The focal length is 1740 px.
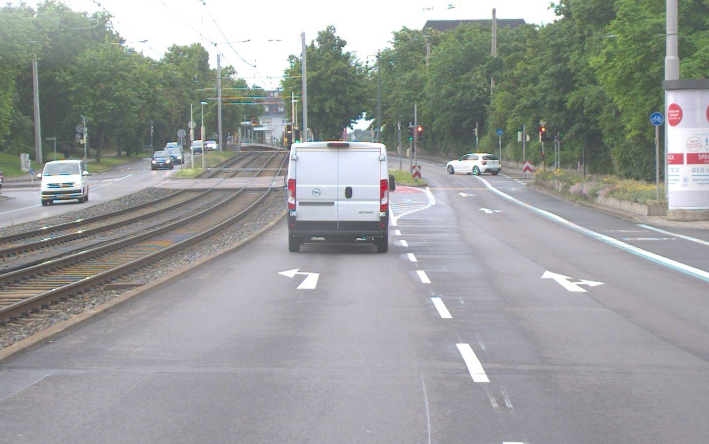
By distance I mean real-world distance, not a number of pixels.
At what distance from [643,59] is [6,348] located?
54.1 m

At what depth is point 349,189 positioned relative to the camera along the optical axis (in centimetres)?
3387

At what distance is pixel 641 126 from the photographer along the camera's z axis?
74269 millimetres

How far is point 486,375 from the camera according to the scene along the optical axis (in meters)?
14.1

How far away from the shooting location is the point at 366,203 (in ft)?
111

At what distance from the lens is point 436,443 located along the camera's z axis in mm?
10371

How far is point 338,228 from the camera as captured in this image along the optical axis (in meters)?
33.9

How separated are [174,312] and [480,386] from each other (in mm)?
7196

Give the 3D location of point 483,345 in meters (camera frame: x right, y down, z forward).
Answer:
(1.21, 1.15, 16.36)

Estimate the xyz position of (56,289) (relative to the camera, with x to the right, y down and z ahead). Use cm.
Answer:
(-423, 96, 2466)

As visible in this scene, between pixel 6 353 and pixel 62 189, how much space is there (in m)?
64.2

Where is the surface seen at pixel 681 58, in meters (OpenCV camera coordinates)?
(11.95, -5.91, 63.89)

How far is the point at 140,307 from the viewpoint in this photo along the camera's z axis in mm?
20532

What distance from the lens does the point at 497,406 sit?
40.2ft

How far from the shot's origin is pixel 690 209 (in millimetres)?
52461
